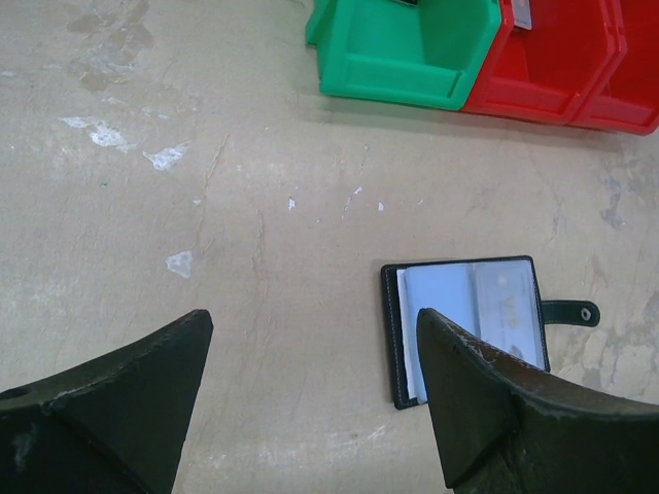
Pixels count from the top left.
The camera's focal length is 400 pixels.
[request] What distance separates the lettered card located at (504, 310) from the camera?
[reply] Close to 32.8 cm.
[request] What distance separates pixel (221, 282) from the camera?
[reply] Close to 26.1 cm.
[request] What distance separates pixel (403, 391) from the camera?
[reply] Close to 28.4 cm.
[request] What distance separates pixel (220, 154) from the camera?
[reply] Close to 27.2 cm.
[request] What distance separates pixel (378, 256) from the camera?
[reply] Close to 30.6 cm.
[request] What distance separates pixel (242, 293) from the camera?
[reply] Close to 26.5 cm.
